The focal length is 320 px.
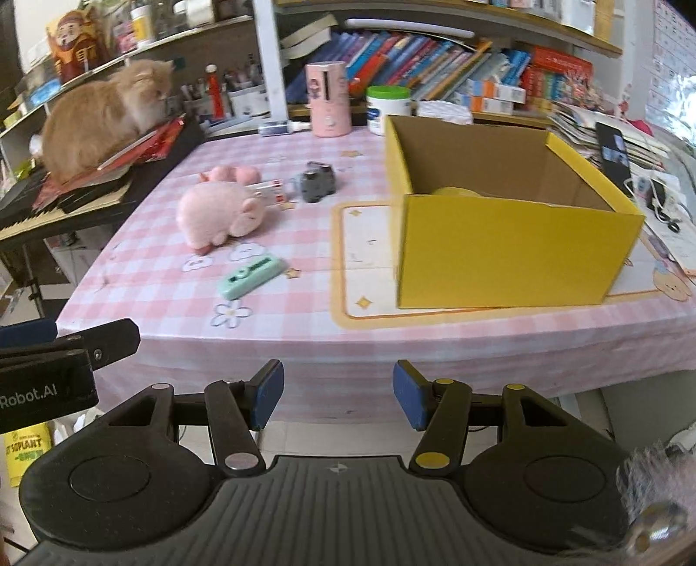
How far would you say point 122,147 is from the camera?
56.2 cm

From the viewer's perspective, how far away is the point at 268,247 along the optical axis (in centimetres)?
36.7

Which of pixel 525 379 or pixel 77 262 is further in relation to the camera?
pixel 77 262

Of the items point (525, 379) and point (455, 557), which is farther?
point (525, 379)

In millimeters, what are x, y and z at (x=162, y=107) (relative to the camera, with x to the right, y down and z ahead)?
(-406, -429, 601)

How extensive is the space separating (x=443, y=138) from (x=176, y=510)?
42.6cm

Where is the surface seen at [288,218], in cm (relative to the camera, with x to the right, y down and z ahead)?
(-6.0, -9.1, 40.8)

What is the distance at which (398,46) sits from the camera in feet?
1.971

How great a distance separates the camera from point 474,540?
0.114 ft

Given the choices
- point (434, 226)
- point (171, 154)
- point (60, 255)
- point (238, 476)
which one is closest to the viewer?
point (238, 476)

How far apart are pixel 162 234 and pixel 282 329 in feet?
0.867

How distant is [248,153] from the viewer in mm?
599

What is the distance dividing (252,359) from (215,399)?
21.7 centimetres

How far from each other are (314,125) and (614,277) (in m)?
0.600

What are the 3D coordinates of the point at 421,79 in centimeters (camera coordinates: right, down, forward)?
(20.9, -51.1, 65.7)

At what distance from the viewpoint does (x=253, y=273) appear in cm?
31.5

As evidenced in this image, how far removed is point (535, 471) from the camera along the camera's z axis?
4.7cm

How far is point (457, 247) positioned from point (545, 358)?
0.169 m

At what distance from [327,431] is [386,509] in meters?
0.959

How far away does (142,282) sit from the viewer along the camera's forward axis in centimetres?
34.2

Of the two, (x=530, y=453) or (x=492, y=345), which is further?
(x=492, y=345)

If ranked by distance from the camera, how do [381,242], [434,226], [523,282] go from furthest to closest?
[381,242]
[523,282]
[434,226]

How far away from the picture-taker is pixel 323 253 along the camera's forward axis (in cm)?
35.1
